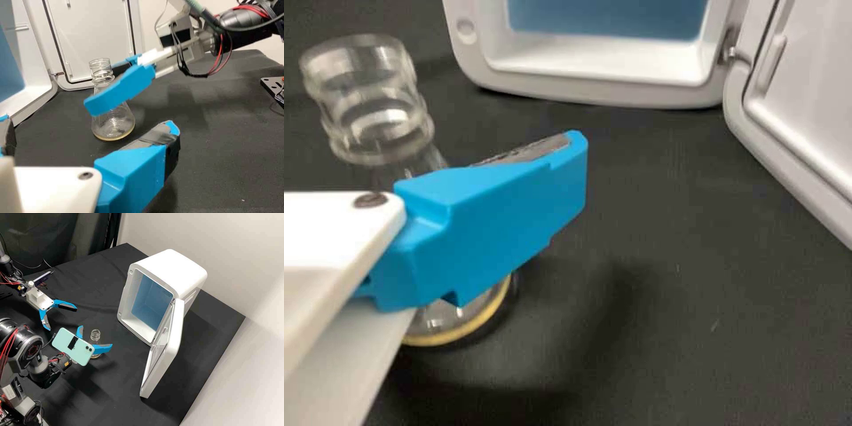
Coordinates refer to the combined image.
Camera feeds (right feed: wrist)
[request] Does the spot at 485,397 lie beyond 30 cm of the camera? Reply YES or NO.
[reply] NO
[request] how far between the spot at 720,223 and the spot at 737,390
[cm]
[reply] 11.2 cm
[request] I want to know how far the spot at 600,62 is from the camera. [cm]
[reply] 37.9 cm
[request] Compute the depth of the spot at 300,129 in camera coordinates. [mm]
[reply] 357 mm
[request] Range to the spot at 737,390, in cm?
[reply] 18.9 cm
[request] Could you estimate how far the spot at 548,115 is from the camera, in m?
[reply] 0.366 m
